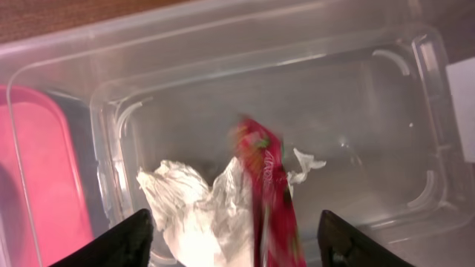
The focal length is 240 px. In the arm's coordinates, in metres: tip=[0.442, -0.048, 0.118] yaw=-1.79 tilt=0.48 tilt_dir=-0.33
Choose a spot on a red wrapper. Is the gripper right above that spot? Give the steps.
Red wrapper: pixel (267, 186)
Spot straight below the gripper: (229, 182)
Error right in the picture ≈ 0.029 m
Error up in the picture ≈ -0.002 m
Picture right, in the arm's axes = (cos(yaw), sin(yaw)) = (cos(-1.79), sin(-1.79)) = (-0.217, -0.976)
Picture up, in the arm's axes = (-sin(yaw), cos(yaw)) = (0.976, -0.217)
Move = error right * picture right + error up * picture up = 0.029 * (-0.217, -0.976) + (-0.002) * (0.976, -0.217) = (-0.008, -0.028) m
Target = tip + move = (0.442, -0.048) + (-0.008, -0.028) = (0.434, -0.076) m
Length of the move = sqrt((-0.008)^2 + (-0.028)^2) = 0.029 m
Lined up (within 0.02 m)? 0.029 >= 0.02, so no
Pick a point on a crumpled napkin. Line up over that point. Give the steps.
Crumpled napkin: pixel (189, 211)
Spot straight below the gripper: (229, 182)
Error right in the picture ≈ -0.031 m
Error up in the picture ≈ -0.023 m
Picture right, in the arm's axes = (cos(yaw), sin(yaw)) = (cos(-1.79), sin(-1.79)) = (-0.217, -0.976)
Picture up, in the arm's axes = (-sin(yaw), cos(yaw)) = (0.976, -0.217)
Move = error right * picture right + error up * picture up = -0.031 * (-0.217, -0.976) + (-0.023) * (0.976, -0.217) = (-0.016, 0.035) m
Target = tip + move = (0.442, -0.048) + (-0.016, 0.035) = (0.426, -0.013) m
Length of the move = sqrt((-0.016)^2 + 0.035^2) = 0.038 m
Lined up before moving (within 0.02 m)? 0.038 >= 0.02, so no
